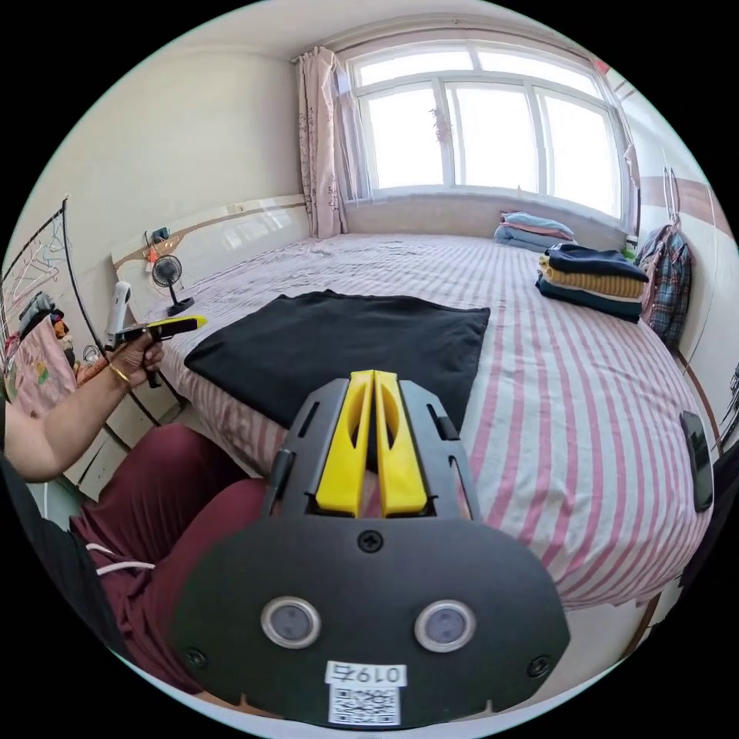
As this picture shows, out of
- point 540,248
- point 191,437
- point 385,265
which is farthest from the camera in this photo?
point 540,248

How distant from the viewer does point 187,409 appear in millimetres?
1189

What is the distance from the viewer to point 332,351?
37.4cm

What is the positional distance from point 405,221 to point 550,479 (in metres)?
2.44

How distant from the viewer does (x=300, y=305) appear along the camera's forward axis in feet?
1.93

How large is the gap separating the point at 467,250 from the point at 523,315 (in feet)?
2.90

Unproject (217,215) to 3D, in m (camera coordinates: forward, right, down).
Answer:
(1.290, -1.357, -1.397)

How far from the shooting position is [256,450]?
0.31m

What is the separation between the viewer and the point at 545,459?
18.4cm

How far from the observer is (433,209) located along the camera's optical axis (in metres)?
1.71

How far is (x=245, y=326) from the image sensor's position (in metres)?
0.52

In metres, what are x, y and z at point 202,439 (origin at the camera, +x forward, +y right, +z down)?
(0.337, -0.333, 0.129)

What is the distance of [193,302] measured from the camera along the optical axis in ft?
3.24

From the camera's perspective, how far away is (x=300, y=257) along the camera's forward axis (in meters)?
1.45

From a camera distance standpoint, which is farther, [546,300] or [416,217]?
[416,217]

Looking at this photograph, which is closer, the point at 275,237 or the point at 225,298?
the point at 225,298

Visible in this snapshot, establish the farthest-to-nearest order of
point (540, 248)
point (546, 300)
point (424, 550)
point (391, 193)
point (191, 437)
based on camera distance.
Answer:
point (391, 193) > point (540, 248) > point (546, 300) > point (191, 437) > point (424, 550)

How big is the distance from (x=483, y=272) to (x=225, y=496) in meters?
0.99

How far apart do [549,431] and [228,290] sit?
141.7cm

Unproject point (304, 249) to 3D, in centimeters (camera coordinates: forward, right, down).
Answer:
(167.9, -59.5, -110.2)

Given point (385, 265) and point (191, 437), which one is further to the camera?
point (385, 265)

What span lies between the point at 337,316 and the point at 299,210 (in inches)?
95.94

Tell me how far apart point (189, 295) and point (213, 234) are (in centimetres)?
72.2
